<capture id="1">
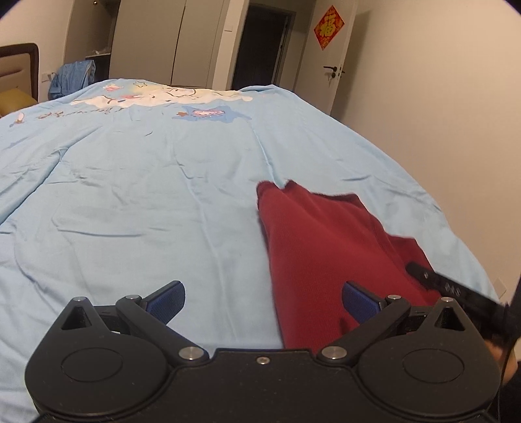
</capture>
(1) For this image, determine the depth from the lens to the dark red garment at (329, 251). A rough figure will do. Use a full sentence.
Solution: Measured from the camera, the dark red garment at (329, 251) is 220 millimetres away.
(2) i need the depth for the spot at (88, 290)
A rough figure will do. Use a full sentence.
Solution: The range from the camera to the spot at (88, 290) is 179 millimetres.
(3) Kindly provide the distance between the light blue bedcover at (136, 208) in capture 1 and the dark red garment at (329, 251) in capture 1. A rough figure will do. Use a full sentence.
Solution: The light blue bedcover at (136, 208) in capture 1 and the dark red garment at (329, 251) in capture 1 are 242 millimetres apart.
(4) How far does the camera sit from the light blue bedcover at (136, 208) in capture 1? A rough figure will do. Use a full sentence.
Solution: The camera sees the light blue bedcover at (136, 208) in capture 1 at a depth of 289 millimetres.
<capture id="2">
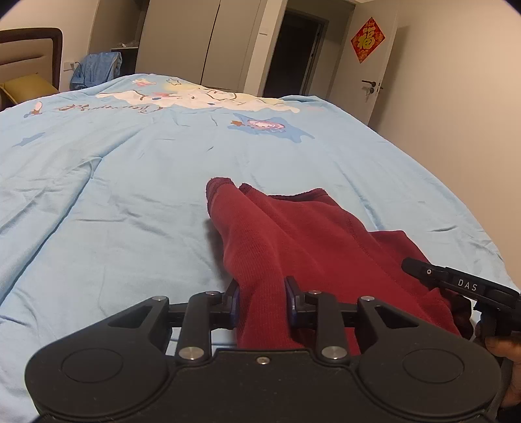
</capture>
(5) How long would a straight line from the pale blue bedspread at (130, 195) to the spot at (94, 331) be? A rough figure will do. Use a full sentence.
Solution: The distance from the pale blue bedspread at (130, 195) to the spot at (94, 331) is 246 millimetres.
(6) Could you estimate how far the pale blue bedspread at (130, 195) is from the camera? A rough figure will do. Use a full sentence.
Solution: The range from the camera to the pale blue bedspread at (130, 195) is 267 millimetres.
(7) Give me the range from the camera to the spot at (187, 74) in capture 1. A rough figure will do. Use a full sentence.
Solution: Along the camera's viewing axis, the spot at (187, 74) in capture 1 is 2308 millimetres out.
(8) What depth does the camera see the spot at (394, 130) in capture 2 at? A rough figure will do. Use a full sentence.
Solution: The z-distance from the camera to the spot at (394, 130) in capture 2 is 1997 millimetres.
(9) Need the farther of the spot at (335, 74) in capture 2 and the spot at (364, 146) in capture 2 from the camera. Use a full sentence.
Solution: Of the spot at (335, 74) in capture 2 and the spot at (364, 146) in capture 2, the one with the larger depth is the spot at (335, 74) in capture 2.
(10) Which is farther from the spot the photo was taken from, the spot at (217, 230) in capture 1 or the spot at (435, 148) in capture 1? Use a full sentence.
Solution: Depth comparison of the spot at (217, 230) in capture 1 and the spot at (435, 148) in capture 1: the farther is the spot at (435, 148) in capture 1.
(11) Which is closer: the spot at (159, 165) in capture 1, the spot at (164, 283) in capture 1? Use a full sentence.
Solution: Of the two, the spot at (159, 165) in capture 1 and the spot at (164, 283) in capture 1, the one nearest the camera is the spot at (164, 283) in capture 1.
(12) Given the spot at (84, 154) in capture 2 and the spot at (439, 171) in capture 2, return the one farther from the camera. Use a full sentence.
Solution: In terms of distance to the camera, between the spot at (84, 154) in capture 2 and the spot at (439, 171) in capture 2 the larger belongs to the spot at (439, 171) in capture 2.
